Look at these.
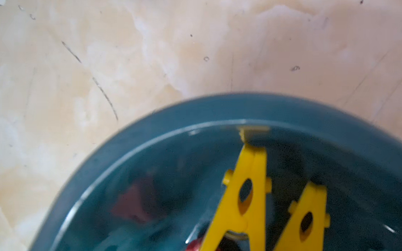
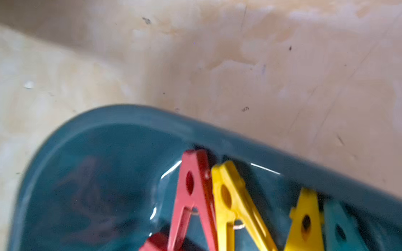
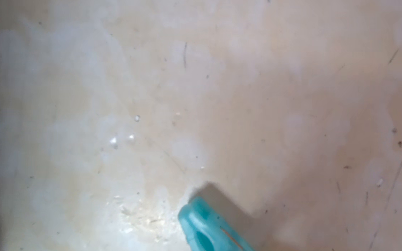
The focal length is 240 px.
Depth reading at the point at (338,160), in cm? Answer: 9.1 centimetres, roughly.
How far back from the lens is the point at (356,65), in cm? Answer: Roughly 8.8 centimetres from the viewpoint.
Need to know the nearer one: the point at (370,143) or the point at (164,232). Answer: Pretty sure it's the point at (370,143).
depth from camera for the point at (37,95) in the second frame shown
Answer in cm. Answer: Estimated at 19.6 centimetres.
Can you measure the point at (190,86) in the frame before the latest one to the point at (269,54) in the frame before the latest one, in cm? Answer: That's roughly 4.8 centimetres.
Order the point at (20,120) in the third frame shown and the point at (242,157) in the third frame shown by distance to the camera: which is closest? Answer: The point at (242,157) in the third frame shown is closer.
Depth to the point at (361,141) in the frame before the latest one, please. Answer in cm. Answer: Roughly 10.5 centimetres.
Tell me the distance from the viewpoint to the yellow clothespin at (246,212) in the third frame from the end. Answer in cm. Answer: 8.1 centimetres or so.
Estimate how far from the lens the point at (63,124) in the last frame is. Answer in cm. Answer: Close to 12.2 centimetres.
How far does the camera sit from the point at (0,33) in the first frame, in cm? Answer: Somewhere near 15.9 centimetres.
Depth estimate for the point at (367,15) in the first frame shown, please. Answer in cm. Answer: It's roughly 9.5 centimetres from the lens.
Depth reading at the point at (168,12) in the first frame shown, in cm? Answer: 12.6 centimetres.
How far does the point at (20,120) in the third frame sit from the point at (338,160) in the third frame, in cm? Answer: Best guess: 14.0 centimetres.
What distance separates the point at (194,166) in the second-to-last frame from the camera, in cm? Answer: 12.9 centimetres from the camera.
